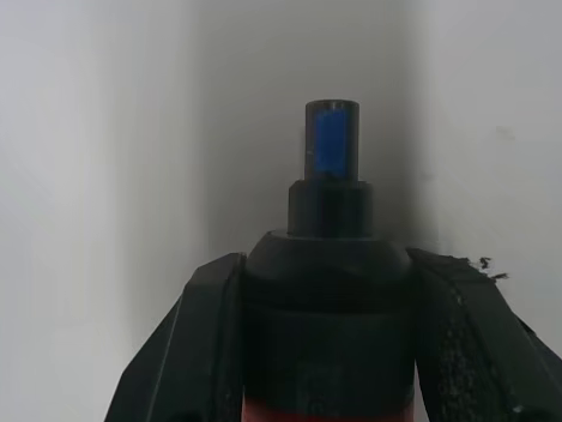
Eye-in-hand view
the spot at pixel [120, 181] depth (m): 0.112
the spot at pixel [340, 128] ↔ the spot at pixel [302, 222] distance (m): 0.020
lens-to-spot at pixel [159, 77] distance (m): 0.109
